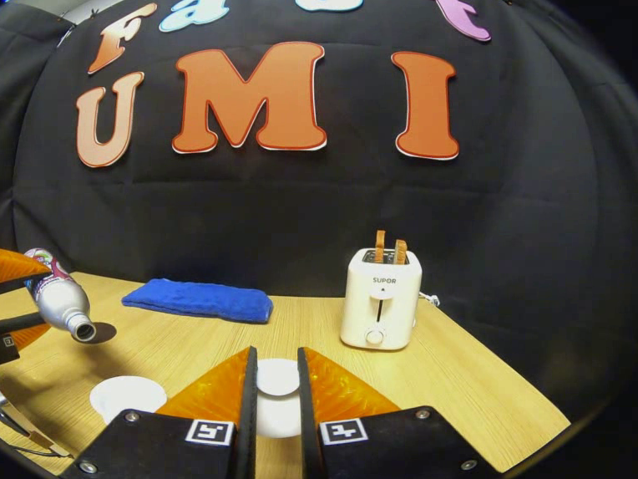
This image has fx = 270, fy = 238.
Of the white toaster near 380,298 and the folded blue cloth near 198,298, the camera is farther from the folded blue cloth.
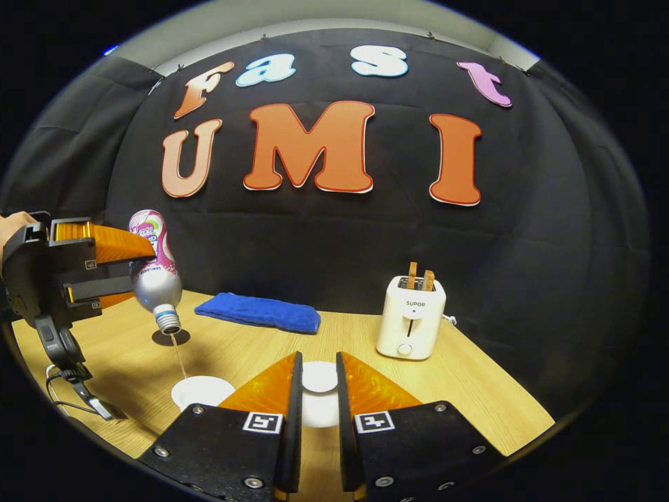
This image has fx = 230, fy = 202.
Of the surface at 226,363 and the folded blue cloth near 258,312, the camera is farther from the folded blue cloth near 258,312.
